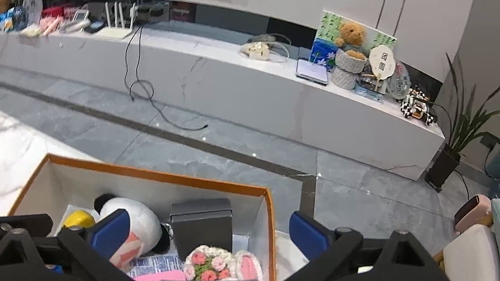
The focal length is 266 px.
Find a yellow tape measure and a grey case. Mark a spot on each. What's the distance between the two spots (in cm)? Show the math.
Yellow tape measure: pixel (79, 219), depth ≈ 31.8 cm
Grey case: pixel (202, 223), depth ≈ 31.4 cm
Difference in the image plane ≈ 17.2 cm
Depth difference = 31.8 - 31.4 = 0.4 cm
Total distance = sqrt(difference in the image plane^2 + depth difference^2) = sqrt(17.2^2 + 0.4^2) = 17.2 cm
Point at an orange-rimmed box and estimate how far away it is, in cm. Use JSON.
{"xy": [157, 176], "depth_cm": 31.4}
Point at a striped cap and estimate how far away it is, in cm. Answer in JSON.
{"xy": [128, 252], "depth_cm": 29.2}
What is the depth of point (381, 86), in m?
1.140
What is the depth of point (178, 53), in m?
1.245
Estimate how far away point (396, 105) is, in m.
1.152
